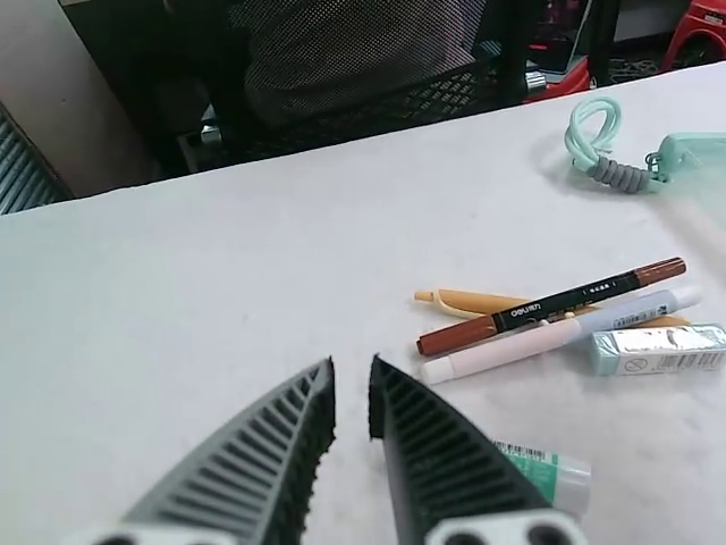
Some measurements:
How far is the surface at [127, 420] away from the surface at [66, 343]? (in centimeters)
6.5

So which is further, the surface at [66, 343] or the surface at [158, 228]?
surface at [158, 228]

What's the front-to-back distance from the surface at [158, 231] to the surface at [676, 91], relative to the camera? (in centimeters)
5.5

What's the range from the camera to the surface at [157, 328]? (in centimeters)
27.2

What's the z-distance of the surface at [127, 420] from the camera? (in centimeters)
23.7

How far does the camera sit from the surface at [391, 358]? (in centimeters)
24.2

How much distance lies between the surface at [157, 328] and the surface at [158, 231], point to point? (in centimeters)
7.8

